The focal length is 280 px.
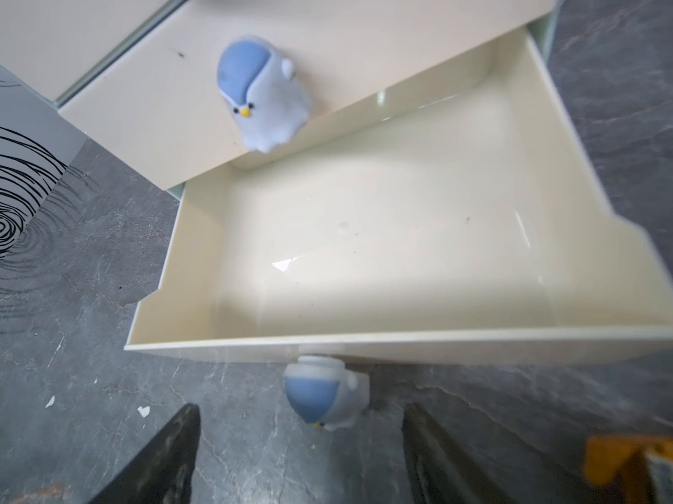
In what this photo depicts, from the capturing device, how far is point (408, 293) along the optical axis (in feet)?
0.431

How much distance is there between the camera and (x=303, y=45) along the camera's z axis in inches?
3.59

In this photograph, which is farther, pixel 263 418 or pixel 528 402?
pixel 263 418

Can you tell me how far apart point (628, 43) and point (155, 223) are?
0.318m

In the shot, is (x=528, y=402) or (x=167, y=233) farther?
(x=167, y=233)

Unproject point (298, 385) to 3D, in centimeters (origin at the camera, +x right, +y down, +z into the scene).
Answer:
(-1.3, 4.1, 9.3)

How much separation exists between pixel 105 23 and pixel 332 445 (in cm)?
16.5

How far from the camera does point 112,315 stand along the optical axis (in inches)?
8.35

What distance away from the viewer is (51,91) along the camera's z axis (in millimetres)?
95

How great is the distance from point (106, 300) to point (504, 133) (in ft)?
0.995

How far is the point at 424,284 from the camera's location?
13.0 cm

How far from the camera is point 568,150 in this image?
9.0 centimetres

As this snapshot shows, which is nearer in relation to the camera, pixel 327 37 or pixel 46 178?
pixel 327 37

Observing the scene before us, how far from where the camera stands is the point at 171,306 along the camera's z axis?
0.134 metres

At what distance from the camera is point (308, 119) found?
0.315 feet

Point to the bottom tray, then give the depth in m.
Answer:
(409,344), 0.079 m

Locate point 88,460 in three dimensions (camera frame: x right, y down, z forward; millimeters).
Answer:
(-157, 124, 161)

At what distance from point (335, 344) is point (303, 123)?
68 millimetres
